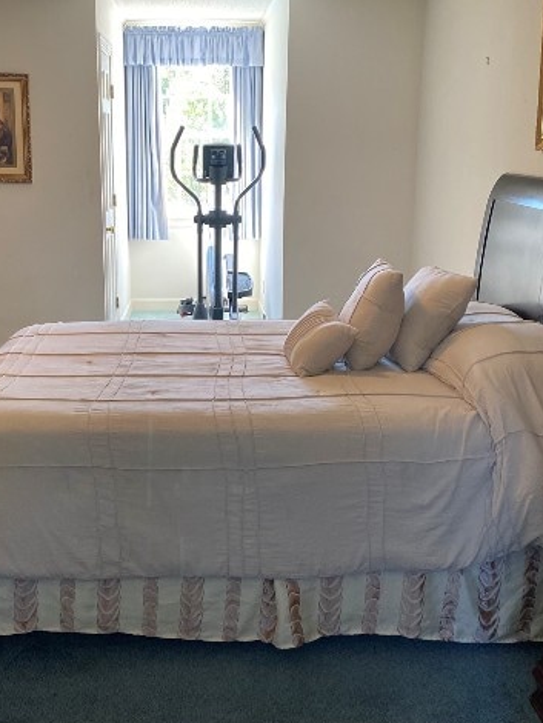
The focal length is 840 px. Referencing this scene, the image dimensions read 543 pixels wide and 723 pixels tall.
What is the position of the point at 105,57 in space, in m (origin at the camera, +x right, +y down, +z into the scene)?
(-1.09, -1.99, 5.43)

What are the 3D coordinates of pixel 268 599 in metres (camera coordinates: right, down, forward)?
(-0.01, 0.67, 2.39)

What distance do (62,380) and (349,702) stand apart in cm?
126

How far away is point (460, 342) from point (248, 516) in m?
0.90

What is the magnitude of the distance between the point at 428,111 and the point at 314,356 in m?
2.70

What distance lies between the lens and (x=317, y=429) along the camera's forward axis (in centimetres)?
233

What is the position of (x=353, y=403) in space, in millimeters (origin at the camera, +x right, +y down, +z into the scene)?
(231, 120, 2446)

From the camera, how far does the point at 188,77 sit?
23.0 feet

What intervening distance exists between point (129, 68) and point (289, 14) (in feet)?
7.49

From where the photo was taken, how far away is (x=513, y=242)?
328 centimetres

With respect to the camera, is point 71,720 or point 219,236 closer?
point 71,720

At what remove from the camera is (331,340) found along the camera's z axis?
2.73 meters

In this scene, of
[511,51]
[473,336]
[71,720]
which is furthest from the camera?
[511,51]

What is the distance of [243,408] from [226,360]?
22.1 inches

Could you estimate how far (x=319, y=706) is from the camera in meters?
2.23

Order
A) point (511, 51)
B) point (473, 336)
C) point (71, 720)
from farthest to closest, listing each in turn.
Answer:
point (511, 51)
point (473, 336)
point (71, 720)

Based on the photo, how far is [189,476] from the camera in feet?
7.47

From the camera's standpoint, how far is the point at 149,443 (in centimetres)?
228

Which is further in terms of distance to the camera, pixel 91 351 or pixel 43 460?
pixel 91 351

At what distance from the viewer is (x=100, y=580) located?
2.33 metres

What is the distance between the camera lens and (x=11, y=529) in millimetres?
2233

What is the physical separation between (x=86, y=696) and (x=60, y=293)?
337 cm

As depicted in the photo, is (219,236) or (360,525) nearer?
(360,525)
